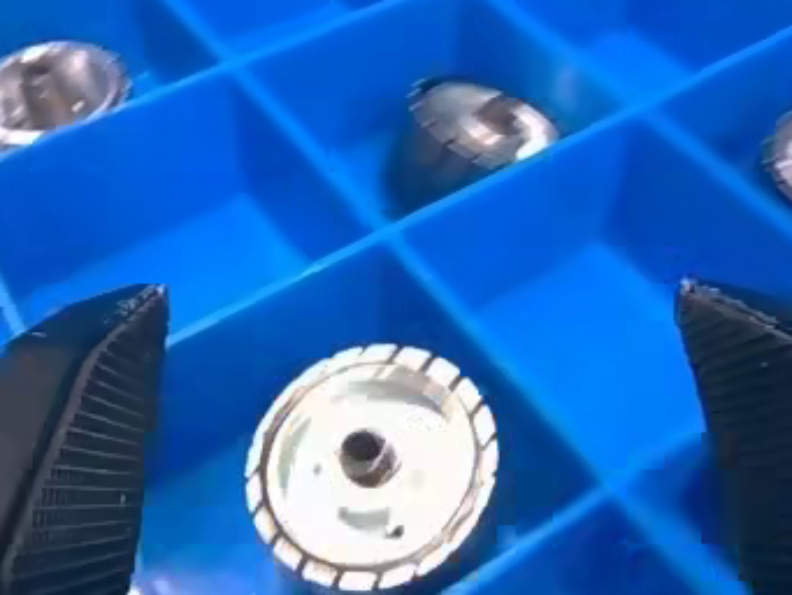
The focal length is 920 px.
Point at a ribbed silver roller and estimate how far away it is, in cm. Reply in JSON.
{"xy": [372, 459], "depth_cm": 14.4}
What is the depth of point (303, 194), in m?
0.18
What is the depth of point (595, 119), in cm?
18.8
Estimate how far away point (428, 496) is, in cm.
13.9
